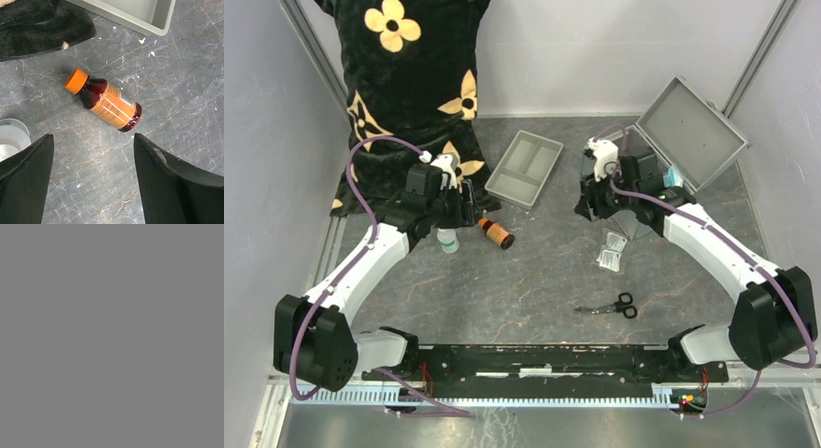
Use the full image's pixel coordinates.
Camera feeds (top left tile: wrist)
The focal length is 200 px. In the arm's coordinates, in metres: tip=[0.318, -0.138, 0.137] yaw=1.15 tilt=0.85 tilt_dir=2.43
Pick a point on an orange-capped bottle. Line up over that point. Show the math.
Orange-capped bottle: pixel (106, 100)
Where the gripper would land: (64, 119)
Gap right in the image ≈ 0.043 m
Gap up in the image ≈ 0.027 m
Image right, in the arm's axes = (cos(yaw), sin(yaw)) = (cos(1.15), sin(1.15)) = (0.408, 0.913)
Image up, in the arm's axes = (-sin(yaw), cos(yaw)) = (-0.913, 0.408)
Move = gap right · image right + gap up · image up = 0.043 · (0.408, 0.913) + 0.027 · (-0.913, 0.408) = (-0.007, 0.050) m
New position = tip + move = (0.318, -0.138) + (-0.007, 0.050) = (0.311, -0.088) m
Length of the move = √((-0.007)² + 0.050²) = 0.050 m
Lined up before the move (within 0.02 m)? 0.050 ≥ 0.02, so no
